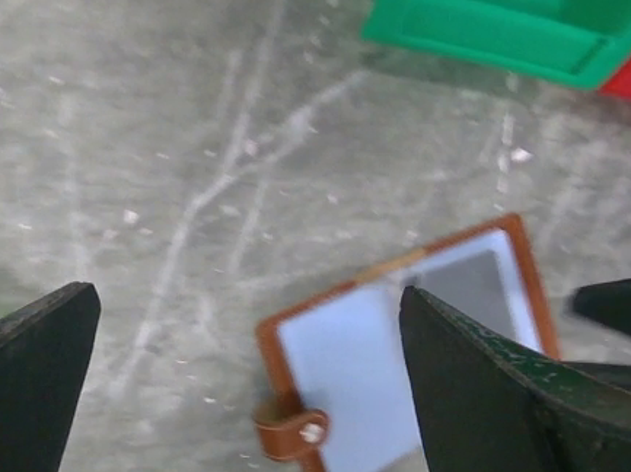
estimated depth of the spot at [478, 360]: 0.107 meters.
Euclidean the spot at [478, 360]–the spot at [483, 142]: 0.221 meters.
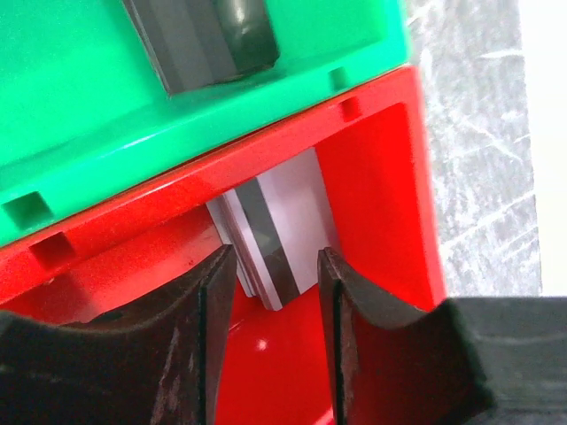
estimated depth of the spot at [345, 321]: 0.077 meters.
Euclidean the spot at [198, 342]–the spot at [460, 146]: 0.270 meters.
